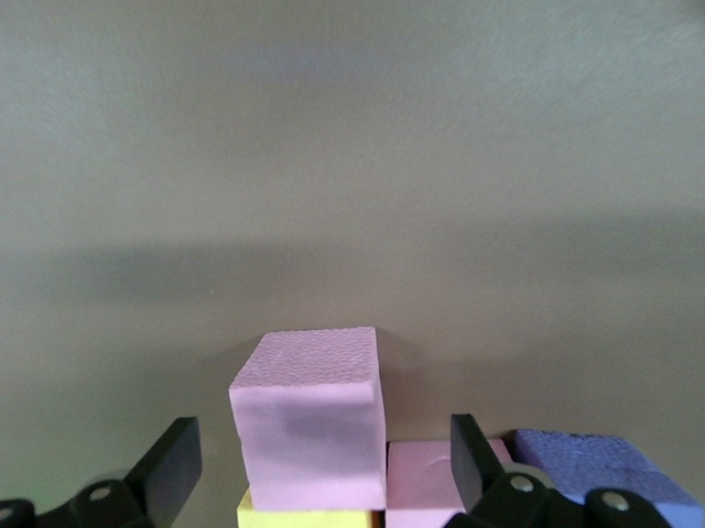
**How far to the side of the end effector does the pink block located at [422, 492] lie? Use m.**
Around 0.042 m right.

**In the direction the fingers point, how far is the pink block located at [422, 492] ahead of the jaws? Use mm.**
26 mm.

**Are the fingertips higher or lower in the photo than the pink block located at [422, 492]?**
The fingertips are higher in the photo.

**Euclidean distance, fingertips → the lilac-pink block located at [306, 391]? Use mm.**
My estimate: 14 mm.

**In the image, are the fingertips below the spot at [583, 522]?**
No.

